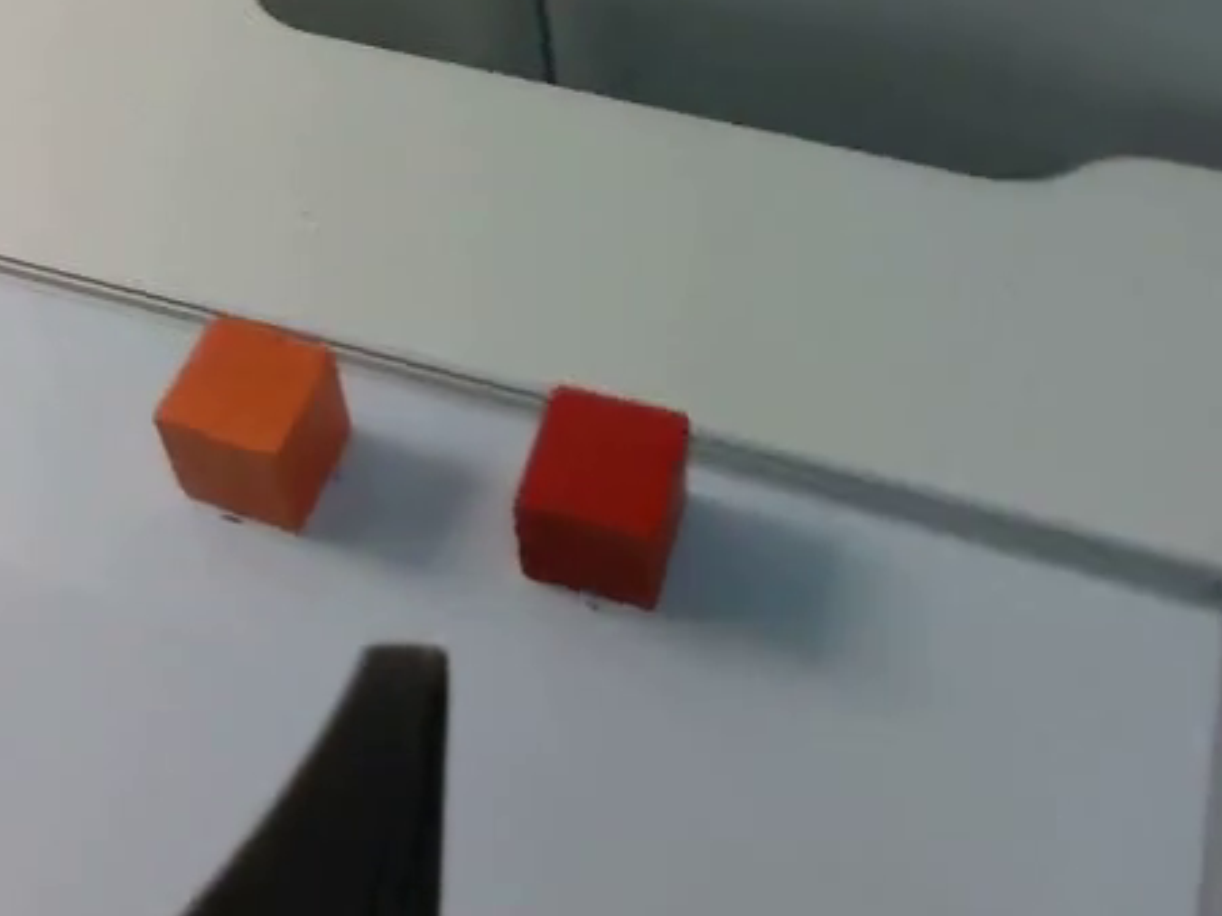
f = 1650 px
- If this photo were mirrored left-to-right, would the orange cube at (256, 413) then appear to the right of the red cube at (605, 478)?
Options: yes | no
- yes
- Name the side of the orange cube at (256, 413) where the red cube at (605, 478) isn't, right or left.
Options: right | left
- left
